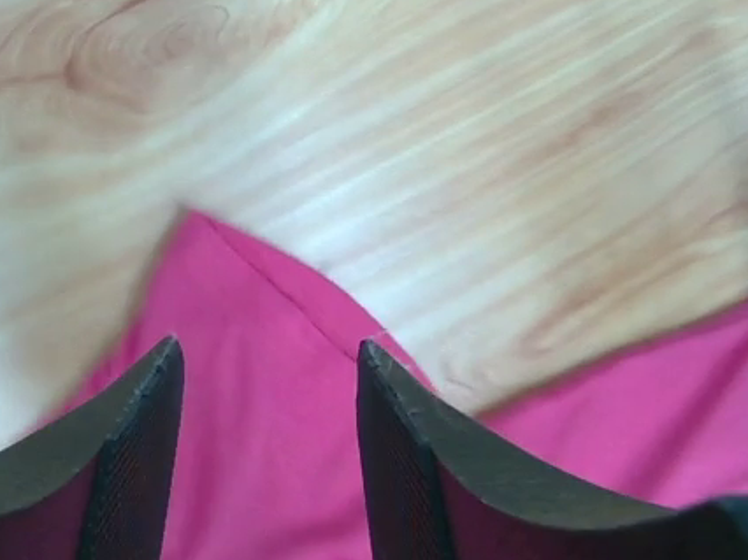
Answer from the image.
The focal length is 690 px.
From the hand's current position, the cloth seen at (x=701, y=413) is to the right.
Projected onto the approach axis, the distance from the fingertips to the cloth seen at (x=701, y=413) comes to 0.092 metres.
